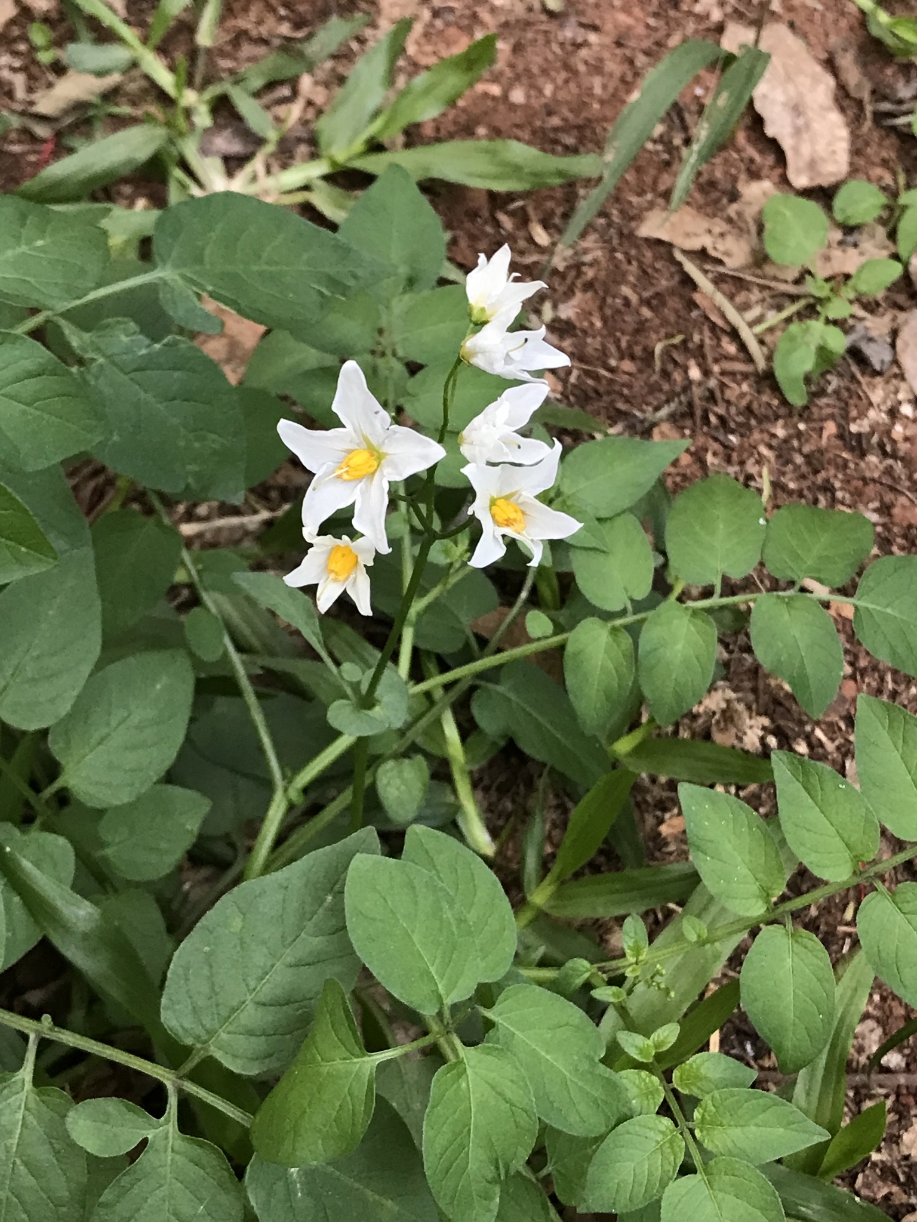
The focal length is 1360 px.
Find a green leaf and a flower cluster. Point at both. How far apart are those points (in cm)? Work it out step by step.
Green leaf: pixel (485, 165), depth ~ 38.5 cm
Flower cluster: pixel (410, 451), depth ~ 23.0 cm
Gap across the image ~ 10.0 cm
Depth gap = 38.5 - 23.0 = 15.5 cm
Distance = sqrt(gap across the image**2 + depth gap**2) = sqrt(10.0**2 + 15.5**2) = 18.4 cm
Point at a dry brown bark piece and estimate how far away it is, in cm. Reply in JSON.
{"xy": [797, 107], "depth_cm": 40.9}
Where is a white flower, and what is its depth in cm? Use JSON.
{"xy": [356, 459], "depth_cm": 23.6}
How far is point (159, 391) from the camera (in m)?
0.27
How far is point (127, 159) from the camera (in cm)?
38.1
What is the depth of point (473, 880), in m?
0.23
